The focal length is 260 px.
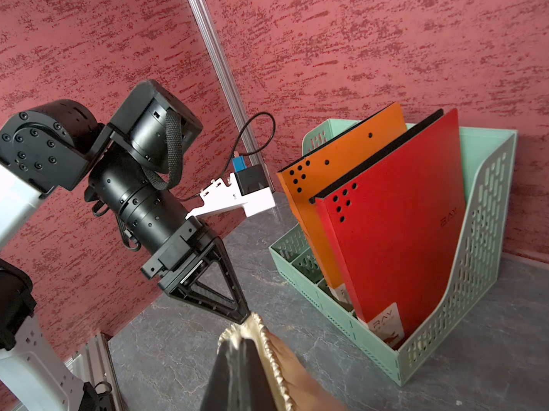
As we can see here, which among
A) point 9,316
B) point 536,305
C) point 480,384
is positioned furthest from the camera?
point 536,305

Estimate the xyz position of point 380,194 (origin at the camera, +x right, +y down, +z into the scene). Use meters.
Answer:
(0.137, -0.014, 0.372)

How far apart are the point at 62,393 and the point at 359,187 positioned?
0.535 meters

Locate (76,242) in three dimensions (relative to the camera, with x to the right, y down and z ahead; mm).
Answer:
(-531, 94, 624)

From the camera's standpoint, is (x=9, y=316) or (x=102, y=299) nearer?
(x=9, y=316)

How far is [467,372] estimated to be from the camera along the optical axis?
43.5 cm

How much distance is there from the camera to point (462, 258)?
41.5cm

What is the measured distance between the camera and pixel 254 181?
0.885 ft

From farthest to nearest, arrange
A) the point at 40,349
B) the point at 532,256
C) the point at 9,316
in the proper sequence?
the point at 532,256 > the point at 40,349 > the point at 9,316

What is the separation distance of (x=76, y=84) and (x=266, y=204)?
2.019 feet

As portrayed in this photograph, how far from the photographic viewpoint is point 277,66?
0.684m

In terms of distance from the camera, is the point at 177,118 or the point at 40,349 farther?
the point at 40,349

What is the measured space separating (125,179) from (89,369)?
2.197 feet

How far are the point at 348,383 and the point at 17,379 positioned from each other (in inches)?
19.56

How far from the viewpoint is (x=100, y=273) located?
67.9 centimetres

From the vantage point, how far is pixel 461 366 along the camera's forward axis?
44.3 cm

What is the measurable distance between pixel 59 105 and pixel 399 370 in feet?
1.740

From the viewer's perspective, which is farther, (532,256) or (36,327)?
(532,256)

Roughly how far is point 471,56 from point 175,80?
660 mm

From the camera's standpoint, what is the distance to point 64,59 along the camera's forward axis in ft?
1.759

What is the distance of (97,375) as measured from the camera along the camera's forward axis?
59.8 cm

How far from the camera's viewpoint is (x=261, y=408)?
0.064 meters

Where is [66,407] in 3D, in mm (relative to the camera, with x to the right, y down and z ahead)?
(-331, 302, 366)
